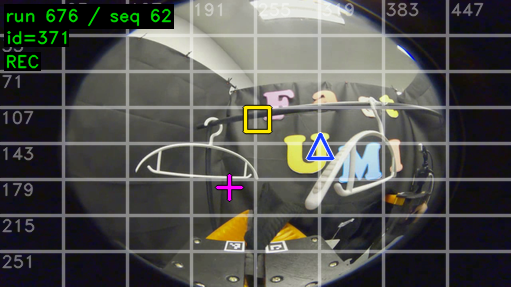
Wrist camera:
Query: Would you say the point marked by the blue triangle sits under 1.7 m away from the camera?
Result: Yes
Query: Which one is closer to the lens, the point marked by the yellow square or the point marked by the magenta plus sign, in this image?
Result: The point marked by the magenta plus sign
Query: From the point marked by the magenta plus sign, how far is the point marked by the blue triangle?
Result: Approximately 0.728 m
